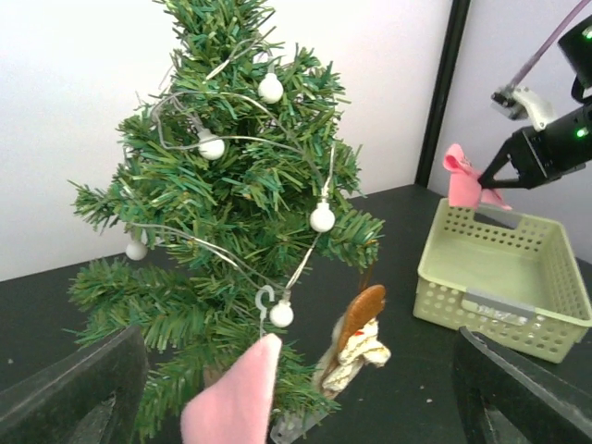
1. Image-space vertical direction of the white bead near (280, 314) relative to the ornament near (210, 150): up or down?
down
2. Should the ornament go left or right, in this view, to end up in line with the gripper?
right
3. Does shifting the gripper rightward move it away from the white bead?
yes
